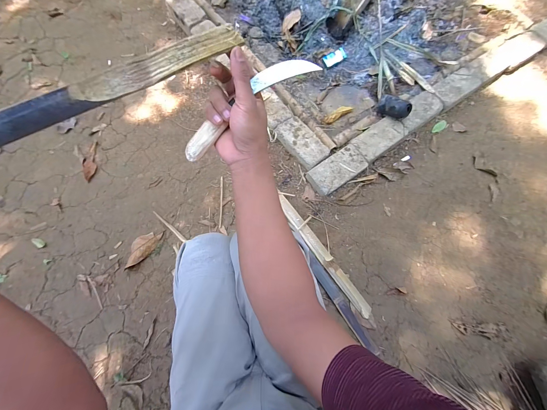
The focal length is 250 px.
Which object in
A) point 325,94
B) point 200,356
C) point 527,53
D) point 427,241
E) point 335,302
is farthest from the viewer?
point 527,53

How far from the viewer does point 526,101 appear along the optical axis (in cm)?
109.6

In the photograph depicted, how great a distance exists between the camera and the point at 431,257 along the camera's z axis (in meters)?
0.853

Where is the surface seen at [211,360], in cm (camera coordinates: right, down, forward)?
(-10.0, 25.2, 40.1)

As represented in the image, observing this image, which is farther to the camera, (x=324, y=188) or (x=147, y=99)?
(x=147, y=99)

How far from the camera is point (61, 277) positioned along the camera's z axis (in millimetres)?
880

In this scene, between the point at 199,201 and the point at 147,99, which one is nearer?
the point at 199,201

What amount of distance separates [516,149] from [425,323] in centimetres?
85.2

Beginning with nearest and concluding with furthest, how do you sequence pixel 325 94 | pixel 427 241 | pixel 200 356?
pixel 200 356 → pixel 427 241 → pixel 325 94

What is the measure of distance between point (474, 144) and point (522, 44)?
0.603 metres

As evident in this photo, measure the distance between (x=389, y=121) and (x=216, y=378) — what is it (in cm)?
98.4

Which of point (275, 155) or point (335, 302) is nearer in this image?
point (335, 302)

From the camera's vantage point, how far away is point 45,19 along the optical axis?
4.113 feet

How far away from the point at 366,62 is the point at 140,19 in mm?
1122

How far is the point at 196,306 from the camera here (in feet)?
1.375

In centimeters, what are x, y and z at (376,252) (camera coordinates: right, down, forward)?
(35.8, 16.6, 85.7)

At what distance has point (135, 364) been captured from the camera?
78.0cm

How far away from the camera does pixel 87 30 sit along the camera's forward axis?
48.48 inches

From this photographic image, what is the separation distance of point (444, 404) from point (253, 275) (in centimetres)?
22.7

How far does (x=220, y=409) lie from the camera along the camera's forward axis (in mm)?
384

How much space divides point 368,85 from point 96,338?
141.0 centimetres

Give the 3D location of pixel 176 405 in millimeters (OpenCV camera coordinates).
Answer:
(-159, 330, 406)

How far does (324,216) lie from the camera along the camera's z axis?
879 mm
